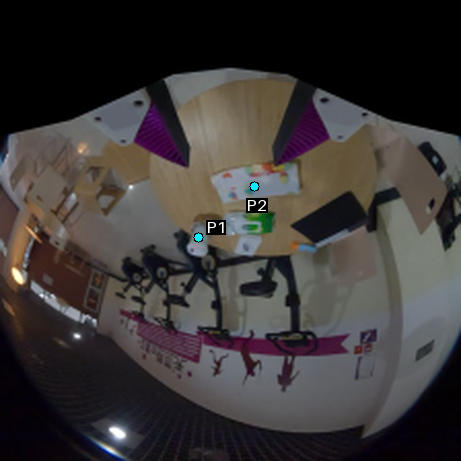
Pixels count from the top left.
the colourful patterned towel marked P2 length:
0.274m
